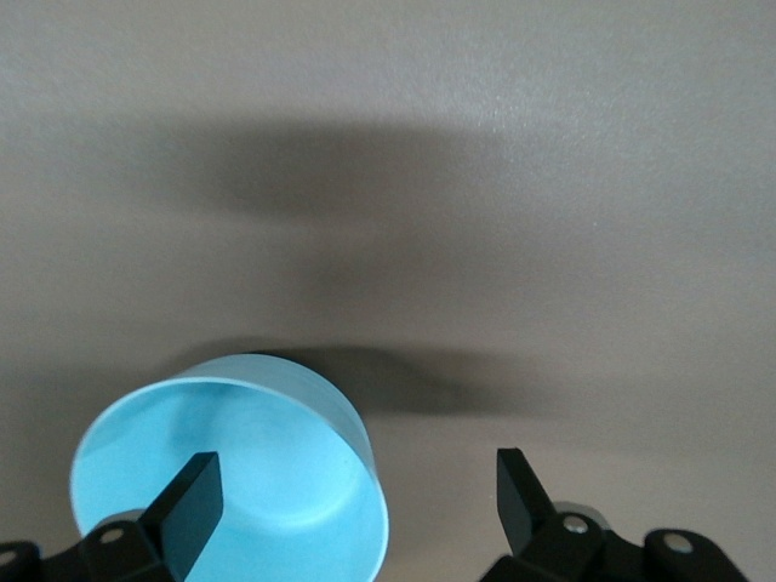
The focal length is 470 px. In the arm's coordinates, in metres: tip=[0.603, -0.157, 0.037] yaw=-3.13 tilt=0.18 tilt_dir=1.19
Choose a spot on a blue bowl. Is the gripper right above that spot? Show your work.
Blue bowl: at (306, 512)
Going straight down, the gripper lands at: (362, 451)
Gap right in the picture ≈ -0.033 m
Gap up in the picture ≈ -0.059 m
Picture right, in the arm's axes = (cos(yaw), sin(yaw)) = (cos(-3.13), sin(-3.13)) = (-1.000, -0.012)
Picture up, in the arm's axes = (-sin(yaw), cos(yaw)) = (0.012, -1.000)
Move = gap right * picture right + gap up * picture up = -0.033 * (-1.000, -0.012) + (-0.059) * (0.012, -1.000) = (0.032, 0.059) m
Goal = tip + move = (0.603, -0.157) + (0.032, 0.059) = (0.635, -0.098) m
Length of the move = sqrt(0.032^2 + 0.059^2) = 0.067 m
Lined up (within 0.02 m)? 0.067 >= 0.02, so no
